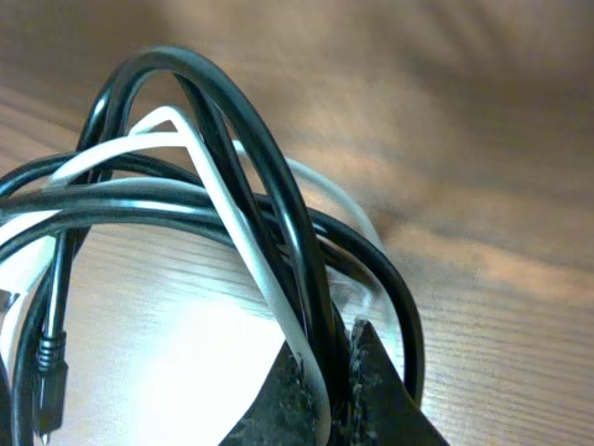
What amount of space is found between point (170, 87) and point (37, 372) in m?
0.146

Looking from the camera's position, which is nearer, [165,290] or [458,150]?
[458,150]

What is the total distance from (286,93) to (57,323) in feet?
0.452

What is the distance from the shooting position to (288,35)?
197 millimetres

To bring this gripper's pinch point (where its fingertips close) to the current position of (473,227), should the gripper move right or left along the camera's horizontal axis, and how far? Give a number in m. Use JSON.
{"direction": "right", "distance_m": 0.076}

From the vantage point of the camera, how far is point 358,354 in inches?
3.13

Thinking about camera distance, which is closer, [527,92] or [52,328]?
[52,328]

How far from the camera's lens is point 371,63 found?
189mm

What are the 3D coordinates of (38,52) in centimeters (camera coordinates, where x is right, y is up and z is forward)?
(-14.3, 9.5, 23.0)

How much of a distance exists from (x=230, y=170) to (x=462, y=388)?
16.6 centimetres

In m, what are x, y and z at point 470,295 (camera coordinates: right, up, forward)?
(0.082, -0.034, 0.184)

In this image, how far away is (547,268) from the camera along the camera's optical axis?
17.5 centimetres

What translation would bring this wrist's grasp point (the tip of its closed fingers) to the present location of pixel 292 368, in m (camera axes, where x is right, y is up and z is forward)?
(-0.006, 0.008, -0.021)

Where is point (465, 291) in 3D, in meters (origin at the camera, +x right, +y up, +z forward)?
(0.080, -0.032, 0.184)

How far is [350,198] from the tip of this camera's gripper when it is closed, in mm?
112

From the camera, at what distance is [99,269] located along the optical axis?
0.754 feet

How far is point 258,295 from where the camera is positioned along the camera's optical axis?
209mm

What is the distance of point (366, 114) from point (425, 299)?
0.093 metres

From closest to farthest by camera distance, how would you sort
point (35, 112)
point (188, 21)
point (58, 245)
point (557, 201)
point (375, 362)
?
point (375, 362) → point (58, 245) → point (557, 201) → point (188, 21) → point (35, 112)

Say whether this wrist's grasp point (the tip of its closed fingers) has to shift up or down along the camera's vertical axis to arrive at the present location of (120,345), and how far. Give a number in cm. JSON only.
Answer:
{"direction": "down", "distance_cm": 3.3}

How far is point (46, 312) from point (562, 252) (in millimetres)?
200

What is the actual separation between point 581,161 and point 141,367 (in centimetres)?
24.4

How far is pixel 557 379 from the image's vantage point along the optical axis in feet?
0.580

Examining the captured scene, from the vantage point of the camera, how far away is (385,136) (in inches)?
7.44

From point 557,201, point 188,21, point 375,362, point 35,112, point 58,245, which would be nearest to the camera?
point 375,362

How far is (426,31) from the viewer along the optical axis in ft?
0.596

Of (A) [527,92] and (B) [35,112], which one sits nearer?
(A) [527,92]
